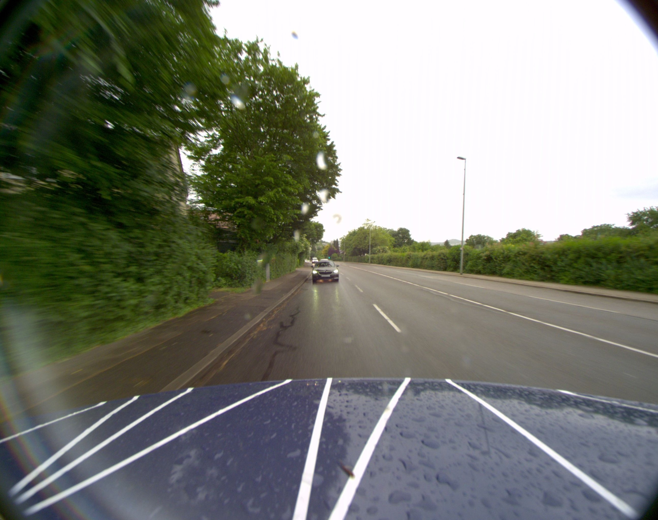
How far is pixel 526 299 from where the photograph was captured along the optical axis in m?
9.36

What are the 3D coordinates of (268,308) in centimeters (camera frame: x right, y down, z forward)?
(-204, 152, 761)

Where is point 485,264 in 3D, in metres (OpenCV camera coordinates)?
(13.39, 0.20, 19.95)

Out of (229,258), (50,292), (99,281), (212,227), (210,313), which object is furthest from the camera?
(212,227)

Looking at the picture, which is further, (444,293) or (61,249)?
(444,293)

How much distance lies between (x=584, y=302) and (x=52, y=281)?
49.8ft

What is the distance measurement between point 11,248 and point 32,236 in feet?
1.54

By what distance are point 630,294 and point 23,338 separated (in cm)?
1842

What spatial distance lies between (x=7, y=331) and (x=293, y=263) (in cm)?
2282

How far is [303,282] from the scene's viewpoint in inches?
603

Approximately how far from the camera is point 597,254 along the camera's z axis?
38.5 feet

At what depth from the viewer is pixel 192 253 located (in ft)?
19.6

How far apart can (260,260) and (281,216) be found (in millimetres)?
3934

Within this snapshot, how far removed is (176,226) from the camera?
4.96 meters

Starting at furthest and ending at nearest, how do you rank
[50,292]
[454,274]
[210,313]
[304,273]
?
[304,273] → [454,274] → [210,313] → [50,292]

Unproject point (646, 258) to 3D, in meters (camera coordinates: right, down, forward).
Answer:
(13.73, -0.17, 10.04)

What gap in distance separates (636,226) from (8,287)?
3544 inches

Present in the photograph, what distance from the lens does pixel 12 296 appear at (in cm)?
270

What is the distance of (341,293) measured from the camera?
36.2 ft

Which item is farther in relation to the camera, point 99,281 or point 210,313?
point 210,313

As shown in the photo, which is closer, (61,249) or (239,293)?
(61,249)

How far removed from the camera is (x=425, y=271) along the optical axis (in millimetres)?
26779

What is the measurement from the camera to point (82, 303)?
3.48 m
